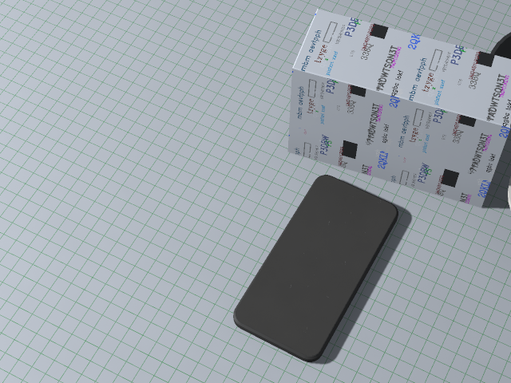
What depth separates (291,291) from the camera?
0.751 m

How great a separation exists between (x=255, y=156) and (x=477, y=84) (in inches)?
7.55

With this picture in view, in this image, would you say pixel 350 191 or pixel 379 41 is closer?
pixel 379 41

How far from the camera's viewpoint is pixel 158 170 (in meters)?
0.817

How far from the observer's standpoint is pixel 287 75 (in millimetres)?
868

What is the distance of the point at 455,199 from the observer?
31.54 inches

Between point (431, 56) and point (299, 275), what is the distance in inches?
7.37

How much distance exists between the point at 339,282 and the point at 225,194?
0.118 m

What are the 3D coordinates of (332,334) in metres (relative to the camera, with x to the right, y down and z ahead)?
(0.055, 0.103, 0.736)

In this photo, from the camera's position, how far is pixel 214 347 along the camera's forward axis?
736 millimetres

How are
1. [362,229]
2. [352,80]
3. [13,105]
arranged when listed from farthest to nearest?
[13,105]
[362,229]
[352,80]

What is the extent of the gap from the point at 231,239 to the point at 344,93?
14.3 centimetres

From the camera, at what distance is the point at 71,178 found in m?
0.812

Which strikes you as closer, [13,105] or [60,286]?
[60,286]

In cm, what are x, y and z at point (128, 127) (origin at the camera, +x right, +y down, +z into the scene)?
(-10.4, -5.3, 83.9)

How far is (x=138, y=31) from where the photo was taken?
2.932 feet

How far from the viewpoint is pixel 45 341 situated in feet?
2.422
